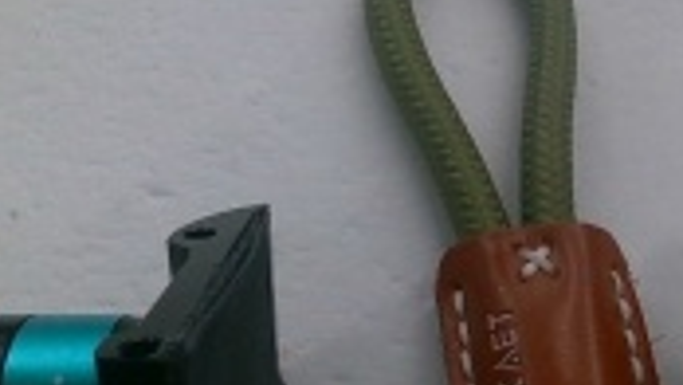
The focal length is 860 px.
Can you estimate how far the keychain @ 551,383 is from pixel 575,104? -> Roughly 5.1 cm.
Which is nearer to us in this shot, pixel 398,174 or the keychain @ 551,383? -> The keychain @ 551,383, I think.
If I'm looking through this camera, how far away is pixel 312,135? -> Roughly 12.8 cm.
